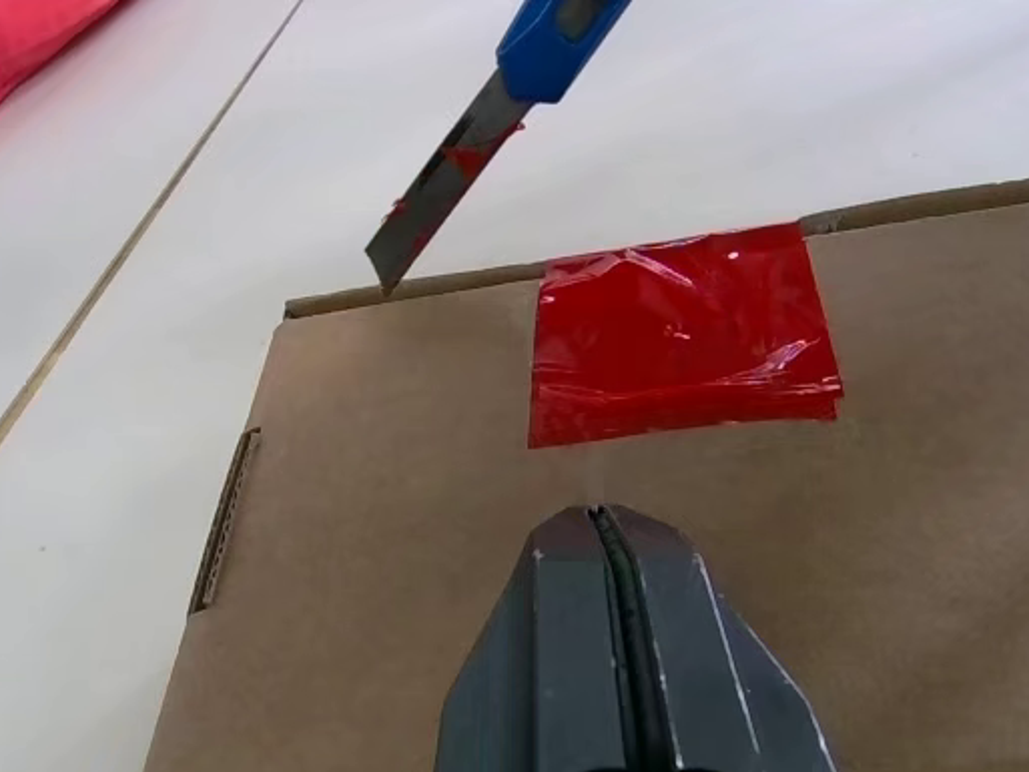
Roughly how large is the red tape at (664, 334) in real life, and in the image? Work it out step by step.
Real size ~ 4.5 cm
Edges: (535, 348), (824, 319)
Size in the image = sqrt((824 - 535)**2 + (348 - 319)**2) = 290 px
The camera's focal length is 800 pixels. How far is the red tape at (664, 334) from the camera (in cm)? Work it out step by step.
Distance = focal length * real size / size in the image = 800 * 4.5 / 290 = 12.4 cm
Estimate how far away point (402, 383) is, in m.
0.13
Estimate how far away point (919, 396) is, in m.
0.11
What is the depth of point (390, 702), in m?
0.10
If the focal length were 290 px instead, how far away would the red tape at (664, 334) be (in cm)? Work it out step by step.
Distance = focal length * real size / size in the image = 290 * 4.5 / 290 = 4.5 cm
